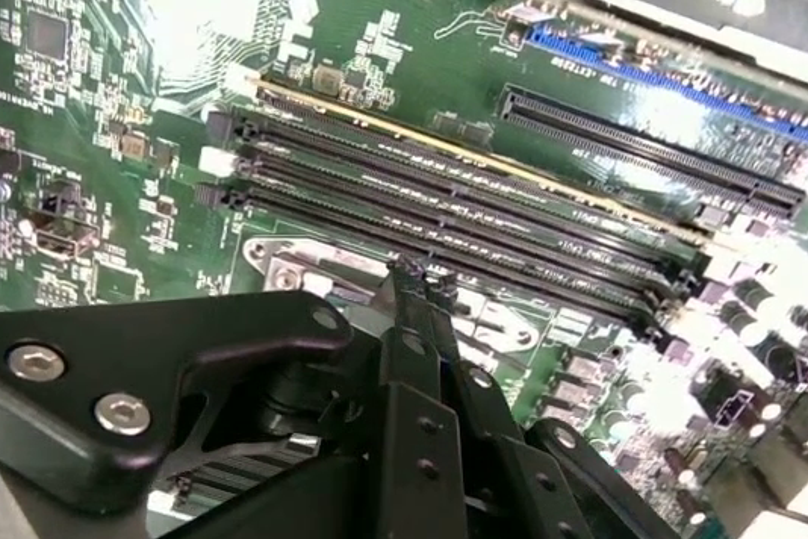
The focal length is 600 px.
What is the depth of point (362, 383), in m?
0.111
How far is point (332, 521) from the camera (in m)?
0.076
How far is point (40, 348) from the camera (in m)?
0.074
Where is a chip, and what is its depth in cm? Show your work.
Location: (44, 29)
Endpoints: (27, 34), (66, 37)
Span in the image = √((66 − 27)² + (37 − 34)²) = 39 px
Actual span ≈ 1.2 cm
Depth = focal length × actual span ÷ span in the image = 600 × 1.2 ÷ 39 = 18.5 cm
